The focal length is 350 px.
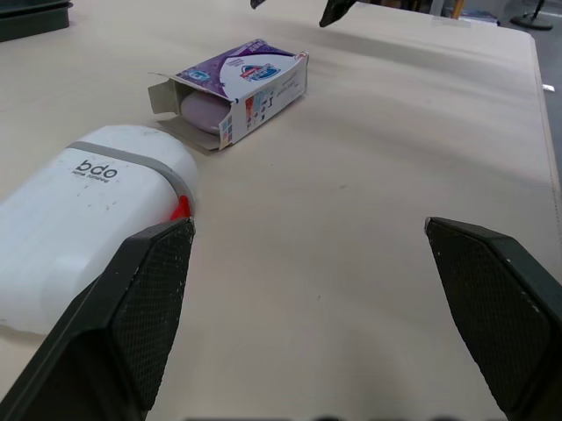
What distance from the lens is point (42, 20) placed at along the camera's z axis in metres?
0.37

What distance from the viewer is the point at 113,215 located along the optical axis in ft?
0.45

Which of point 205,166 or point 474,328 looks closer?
point 474,328

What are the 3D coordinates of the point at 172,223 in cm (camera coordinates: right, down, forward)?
(-3.0, 0.3, 9.3)

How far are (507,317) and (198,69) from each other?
233 millimetres

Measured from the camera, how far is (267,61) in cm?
26.2

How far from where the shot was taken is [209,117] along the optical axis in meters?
0.22

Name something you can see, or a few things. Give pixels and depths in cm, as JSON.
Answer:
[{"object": "soap bar", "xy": [204, 111], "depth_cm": 22.4}]

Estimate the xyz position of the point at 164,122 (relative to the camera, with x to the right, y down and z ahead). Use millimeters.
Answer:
(-87, -67, 252)

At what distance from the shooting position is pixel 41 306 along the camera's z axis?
116 millimetres

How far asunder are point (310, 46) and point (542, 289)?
0.41 metres

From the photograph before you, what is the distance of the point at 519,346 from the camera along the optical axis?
2.49 inches

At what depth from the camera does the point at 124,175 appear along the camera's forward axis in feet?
0.49

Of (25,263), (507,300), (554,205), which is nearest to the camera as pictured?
(507,300)

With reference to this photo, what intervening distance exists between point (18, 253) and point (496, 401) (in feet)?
0.48

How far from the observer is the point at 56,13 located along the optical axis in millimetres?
379

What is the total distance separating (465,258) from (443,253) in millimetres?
12

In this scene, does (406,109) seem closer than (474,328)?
No
